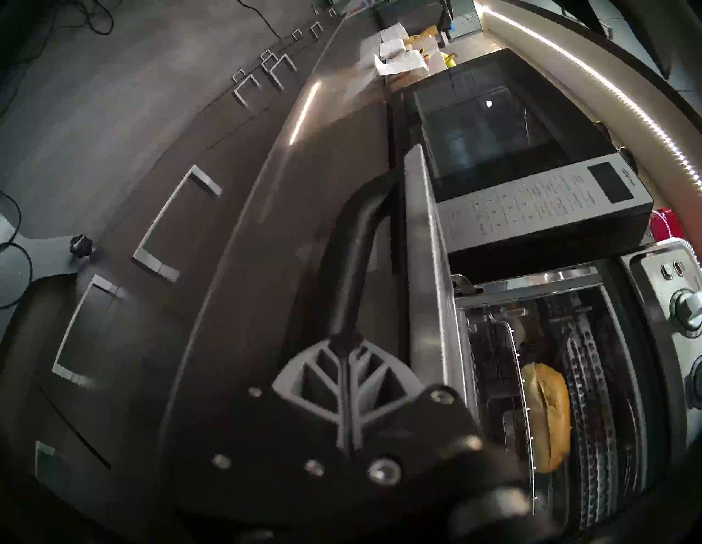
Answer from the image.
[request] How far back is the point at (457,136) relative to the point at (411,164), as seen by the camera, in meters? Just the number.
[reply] 0.246
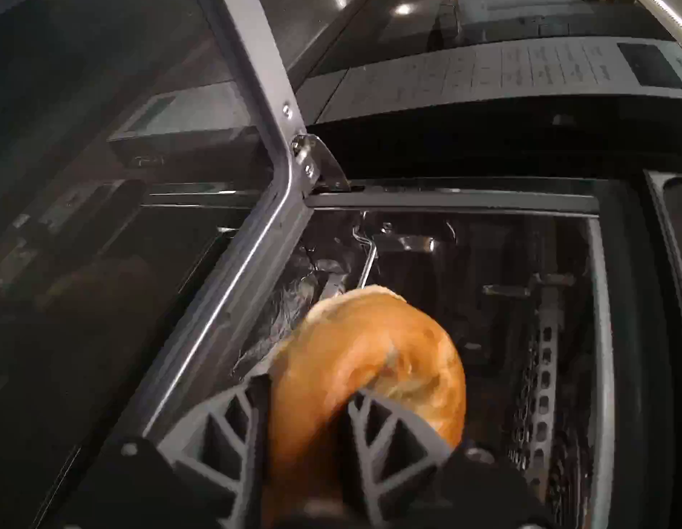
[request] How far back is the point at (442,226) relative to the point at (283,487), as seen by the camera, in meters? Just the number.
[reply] 0.108
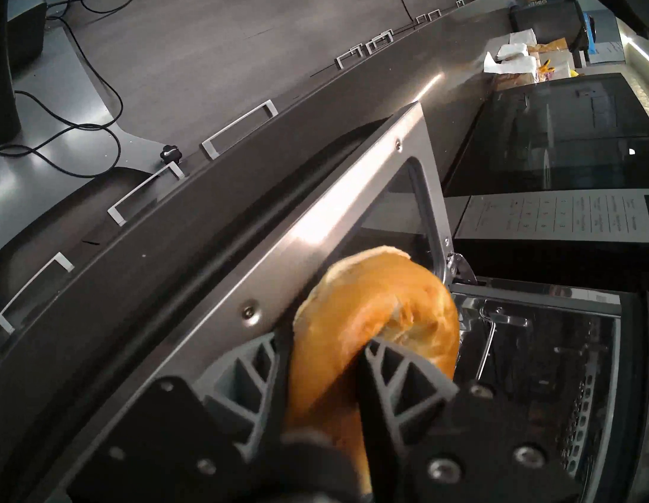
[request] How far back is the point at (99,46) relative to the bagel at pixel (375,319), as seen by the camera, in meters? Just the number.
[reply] 0.616
